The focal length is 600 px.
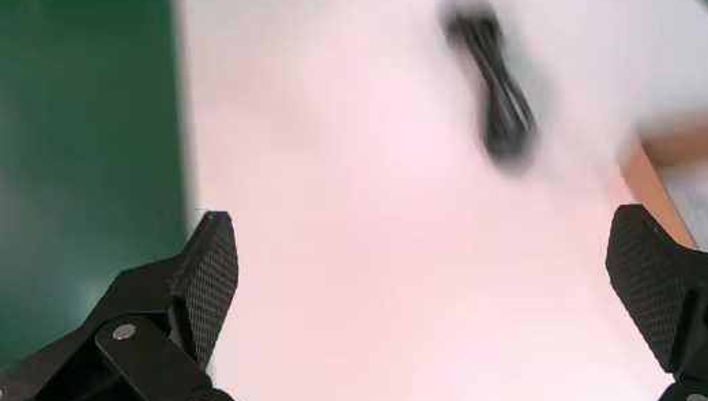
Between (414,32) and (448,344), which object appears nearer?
(448,344)

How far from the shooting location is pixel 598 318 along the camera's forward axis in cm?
44.4

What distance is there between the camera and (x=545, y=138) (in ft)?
1.791

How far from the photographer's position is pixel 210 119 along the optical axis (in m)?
0.564

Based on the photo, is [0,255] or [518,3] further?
[0,255]

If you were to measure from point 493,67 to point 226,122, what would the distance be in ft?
0.837

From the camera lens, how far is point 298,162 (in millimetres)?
534

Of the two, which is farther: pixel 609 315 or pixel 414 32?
pixel 414 32

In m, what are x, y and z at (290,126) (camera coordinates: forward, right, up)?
(0.558, -0.058, 0.069)

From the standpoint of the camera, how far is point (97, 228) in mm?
1465

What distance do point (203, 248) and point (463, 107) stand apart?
47.3 cm

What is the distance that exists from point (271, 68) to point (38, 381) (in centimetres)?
53.4

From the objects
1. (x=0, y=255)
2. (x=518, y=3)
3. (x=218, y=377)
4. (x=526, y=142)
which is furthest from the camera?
(x=0, y=255)

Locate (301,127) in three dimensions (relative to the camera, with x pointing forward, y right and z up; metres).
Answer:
(0.558, -0.048, 0.068)

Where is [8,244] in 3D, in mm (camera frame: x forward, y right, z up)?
(1439, -815, -104)

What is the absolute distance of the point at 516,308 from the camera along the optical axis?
450 mm

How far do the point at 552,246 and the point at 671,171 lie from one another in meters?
0.140

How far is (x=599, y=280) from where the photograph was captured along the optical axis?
463 millimetres

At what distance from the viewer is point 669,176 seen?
510mm

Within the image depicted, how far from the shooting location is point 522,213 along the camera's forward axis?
0.500 metres

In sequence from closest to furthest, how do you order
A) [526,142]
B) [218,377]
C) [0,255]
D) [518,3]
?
[218,377] < [526,142] < [518,3] < [0,255]

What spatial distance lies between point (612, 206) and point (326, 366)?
278 mm

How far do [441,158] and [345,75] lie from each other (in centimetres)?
13.8
